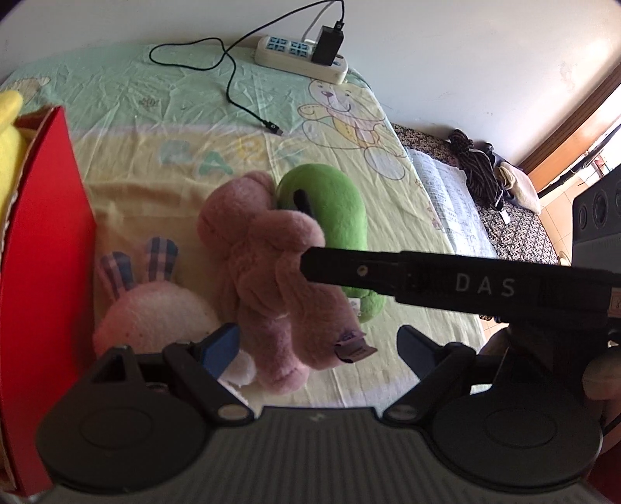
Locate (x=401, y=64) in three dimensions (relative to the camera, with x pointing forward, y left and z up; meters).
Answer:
(0.542, -0.190, 0.447)

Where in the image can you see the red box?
(43, 248)

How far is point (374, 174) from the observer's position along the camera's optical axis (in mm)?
362

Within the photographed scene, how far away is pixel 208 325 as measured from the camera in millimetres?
151

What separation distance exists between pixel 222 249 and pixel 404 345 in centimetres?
13.4

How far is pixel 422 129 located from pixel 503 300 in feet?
2.677

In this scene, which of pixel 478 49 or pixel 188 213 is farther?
pixel 478 49

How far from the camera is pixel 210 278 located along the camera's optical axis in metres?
0.216

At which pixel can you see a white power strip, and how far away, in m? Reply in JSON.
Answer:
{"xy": [299, 62], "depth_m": 0.406}

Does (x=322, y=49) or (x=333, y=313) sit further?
(x=322, y=49)

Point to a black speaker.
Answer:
[598, 209]

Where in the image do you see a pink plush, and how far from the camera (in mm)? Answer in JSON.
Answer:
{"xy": [268, 264], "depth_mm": 173}

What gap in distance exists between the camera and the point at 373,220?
31.9cm

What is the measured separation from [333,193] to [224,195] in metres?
0.077

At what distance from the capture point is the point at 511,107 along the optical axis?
0.688 m

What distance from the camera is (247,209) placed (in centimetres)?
18.4

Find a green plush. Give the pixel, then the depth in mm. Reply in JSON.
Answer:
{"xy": [330, 202], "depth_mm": 200}

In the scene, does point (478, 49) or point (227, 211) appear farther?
point (478, 49)

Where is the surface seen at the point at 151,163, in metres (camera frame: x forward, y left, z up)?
(0.246, 0.172, 0.096)

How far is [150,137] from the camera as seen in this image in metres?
0.259

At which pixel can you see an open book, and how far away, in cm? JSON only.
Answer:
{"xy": [443, 194], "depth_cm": 60.0}

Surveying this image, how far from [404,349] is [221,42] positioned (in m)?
0.572

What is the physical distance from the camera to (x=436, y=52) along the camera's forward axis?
0.511 meters
